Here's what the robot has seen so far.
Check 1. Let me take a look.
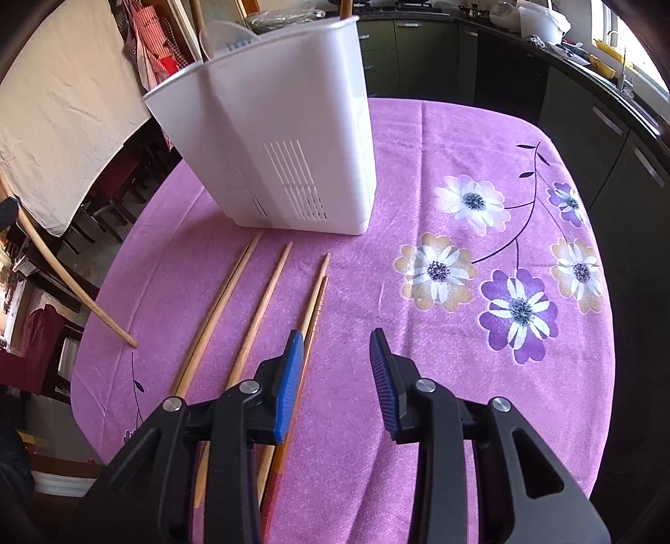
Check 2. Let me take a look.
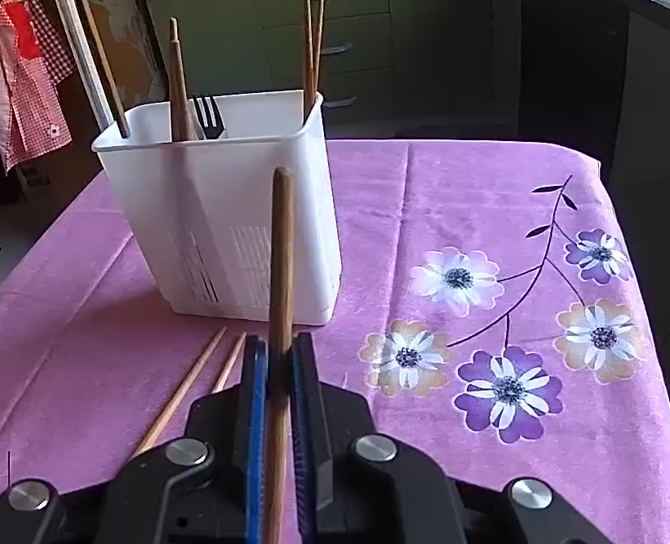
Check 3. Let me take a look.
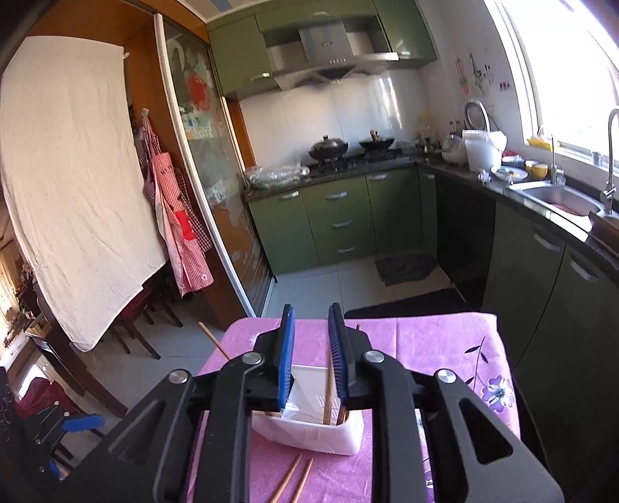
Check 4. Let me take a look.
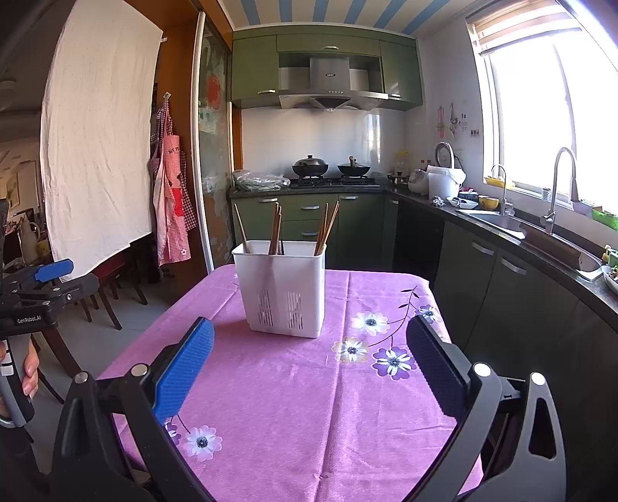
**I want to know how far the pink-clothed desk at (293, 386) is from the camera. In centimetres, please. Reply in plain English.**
About 30.2 cm from the camera.

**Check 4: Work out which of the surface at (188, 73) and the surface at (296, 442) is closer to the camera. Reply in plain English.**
The surface at (296, 442), it seems.

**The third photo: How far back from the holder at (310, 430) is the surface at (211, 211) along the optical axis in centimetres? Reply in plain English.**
Just about 98.7 cm.

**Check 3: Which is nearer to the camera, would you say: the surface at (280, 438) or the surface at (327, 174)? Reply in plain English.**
Looks like the surface at (280, 438).

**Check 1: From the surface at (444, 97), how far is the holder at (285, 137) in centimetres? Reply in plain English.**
About 183.4 cm, straight-line.

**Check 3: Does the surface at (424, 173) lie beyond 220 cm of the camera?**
No.

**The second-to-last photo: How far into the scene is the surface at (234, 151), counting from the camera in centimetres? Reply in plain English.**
Approximately 167.8 cm.

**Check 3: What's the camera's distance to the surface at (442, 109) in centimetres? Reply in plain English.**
About 151.6 cm from the camera.

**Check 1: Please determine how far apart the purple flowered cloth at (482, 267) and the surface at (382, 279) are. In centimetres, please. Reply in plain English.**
I get 7.8 cm.

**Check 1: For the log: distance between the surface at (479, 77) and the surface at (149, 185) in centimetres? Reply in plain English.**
Approximately 264.0 cm.

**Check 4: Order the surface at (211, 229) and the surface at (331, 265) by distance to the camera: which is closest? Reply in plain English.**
I'd say the surface at (211, 229).

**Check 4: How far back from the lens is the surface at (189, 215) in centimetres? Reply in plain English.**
The camera is 129.1 cm from the surface at (189, 215).

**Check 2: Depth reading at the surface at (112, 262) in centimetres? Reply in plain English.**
I'd estimate 45.5 cm.

